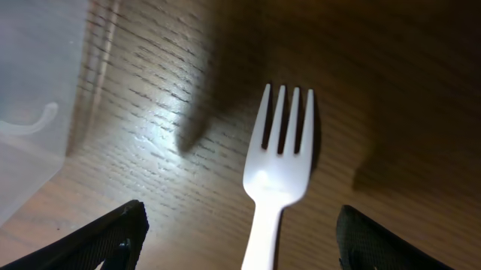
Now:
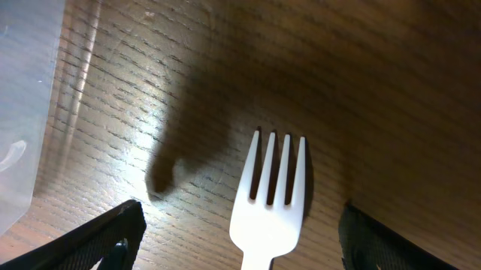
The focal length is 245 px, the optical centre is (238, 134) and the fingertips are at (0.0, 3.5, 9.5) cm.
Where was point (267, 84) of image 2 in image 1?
[277, 38]
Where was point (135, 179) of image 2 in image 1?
[154, 136]
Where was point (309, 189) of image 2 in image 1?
[317, 140]
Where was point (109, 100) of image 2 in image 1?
[130, 59]
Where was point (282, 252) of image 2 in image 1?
[291, 201]
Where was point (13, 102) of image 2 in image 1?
[45, 64]
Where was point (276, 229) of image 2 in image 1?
[285, 180]
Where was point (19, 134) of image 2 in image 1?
[51, 96]
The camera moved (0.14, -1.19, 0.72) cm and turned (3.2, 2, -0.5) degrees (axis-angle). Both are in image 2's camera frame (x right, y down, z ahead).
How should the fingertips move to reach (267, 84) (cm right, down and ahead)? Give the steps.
In image 1: (277, 38)
Lens distortion: small
Without the rotation = (277, 38) rotated by (-3.2, -2, 0.5) degrees = (268, 54)
Parallax in y = 54 - 84 = -30 px
Pixels from centre = 54 - 134 = -80 px
Depth = (focal length * move down - pixels from centre * move ahead) / parallax = (245 * (-1.19) - (-80) * 0.72) / (-30) = (-291.55 - (-57.6)) / (-30) = -233.95 / (-30) = 7.8 cm
Right of the camera = (x - centre x) * depth / focal length = (267 - 238) * 7.8 / 245 = 0.9 cm
Down from the camera = (y - centre y) * depth / focal length = (84 - 134) * 7.8 / 245 = -1.6 cm
From the fingertips = (right, down, depth) - fingertips = (0.9, -1.6, 7.8) - (0.0, 3.5, 9.5) = (0.9, -5.1, -1.7) cm
Between the fingers? no
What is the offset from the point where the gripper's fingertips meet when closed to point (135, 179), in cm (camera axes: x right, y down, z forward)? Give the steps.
In image 1: (154, 136)
Lens distortion: small
Without the rotation = (154, 136) rotated by (-3.2, -2, 0.5) degrees = (144, 149)
Parallax in y = 149 - 179 = -30 px
Pixels from centre = 149 - 134 = 15 px
Depth = (focal length * move down - pixels from centre * move ahead) / parallax = (245 * (-1.19) - 15 * 0.72) / (-30) = (-291.55 - 10.8) / (-30) = -302.35 / (-30) = 10.1 cm
Right of the camera = (x - centre x) * depth / focal length = (135 - 238) * 10.1 / 245 = -4.2 cm
Down from the camera = (y - centre y) * depth / focal length = (179 - 134) * 10.1 / 245 = 1.9 cm
From the fingertips = (right, down, depth) - fingertips = (-4.2, 1.9, 10.1) - (0.0, 3.5, 9.5) = (-4.2, -1.6, 0.6) cm
Between the fingers? maybe
